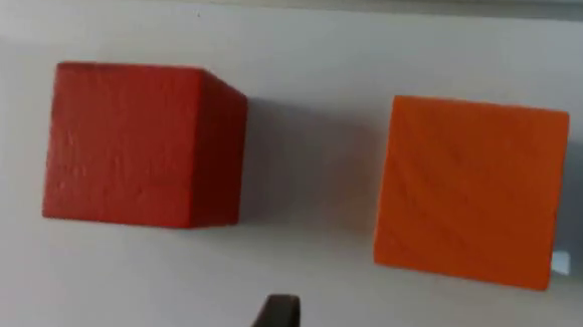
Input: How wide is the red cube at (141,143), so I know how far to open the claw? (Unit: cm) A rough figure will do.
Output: 7cm
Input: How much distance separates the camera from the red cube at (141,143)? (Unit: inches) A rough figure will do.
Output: 8in
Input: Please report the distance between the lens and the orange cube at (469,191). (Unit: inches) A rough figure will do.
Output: 7in
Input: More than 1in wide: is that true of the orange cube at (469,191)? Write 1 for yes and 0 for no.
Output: 1
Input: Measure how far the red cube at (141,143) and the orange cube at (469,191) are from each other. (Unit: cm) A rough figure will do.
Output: 10cm
